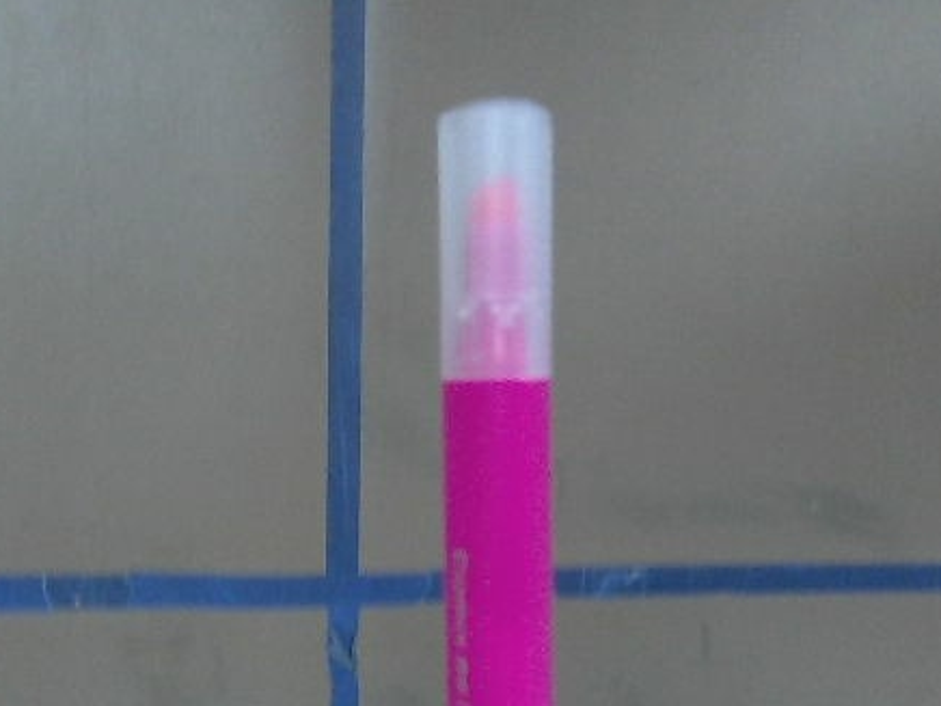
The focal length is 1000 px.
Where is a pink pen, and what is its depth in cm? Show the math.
Pixel: (495, 143)
Endpoints: (448, 558), (552, 557)
Span in the image = sqrt((552 - 448)^2 + (558 - 557)^2) = 104 px
True span ≈ 1.4 cm
Depth = focal length * true span / span in the image = 1000 * 1.4 / 104 = 13.5 cm
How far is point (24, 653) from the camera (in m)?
0.277
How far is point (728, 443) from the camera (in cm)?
31.7
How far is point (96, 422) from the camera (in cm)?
27.8
